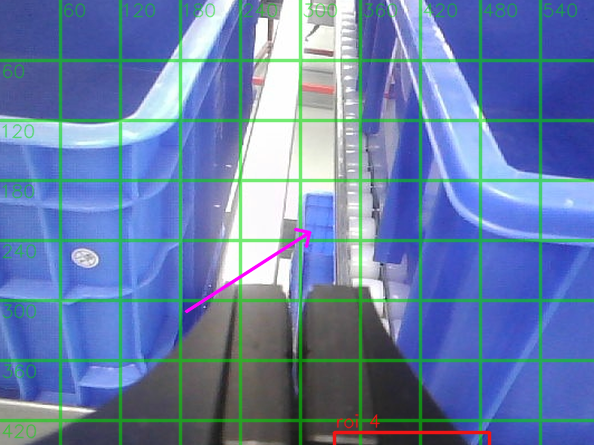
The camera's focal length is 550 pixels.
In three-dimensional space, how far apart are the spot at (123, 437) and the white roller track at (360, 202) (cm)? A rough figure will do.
About 43 centimetres.
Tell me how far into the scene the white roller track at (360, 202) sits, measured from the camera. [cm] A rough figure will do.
About 49 centimetres.
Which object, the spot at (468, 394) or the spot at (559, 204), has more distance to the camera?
The spot at (468, 394).
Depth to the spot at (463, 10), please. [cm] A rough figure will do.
About 59 centimetres.
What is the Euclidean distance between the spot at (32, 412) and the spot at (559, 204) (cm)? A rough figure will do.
About 25 centimetres.
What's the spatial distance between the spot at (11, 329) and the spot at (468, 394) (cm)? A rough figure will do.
About 21 centimetres.
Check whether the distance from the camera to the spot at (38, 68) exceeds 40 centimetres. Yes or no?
Yes.
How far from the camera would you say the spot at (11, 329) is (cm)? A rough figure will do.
About 25 centimetres.
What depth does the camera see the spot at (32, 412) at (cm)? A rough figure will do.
About 27 centimetres.
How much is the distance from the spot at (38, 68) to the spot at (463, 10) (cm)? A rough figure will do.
About 46 centimetres.
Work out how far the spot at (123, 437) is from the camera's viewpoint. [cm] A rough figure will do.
About 7 centimetres.
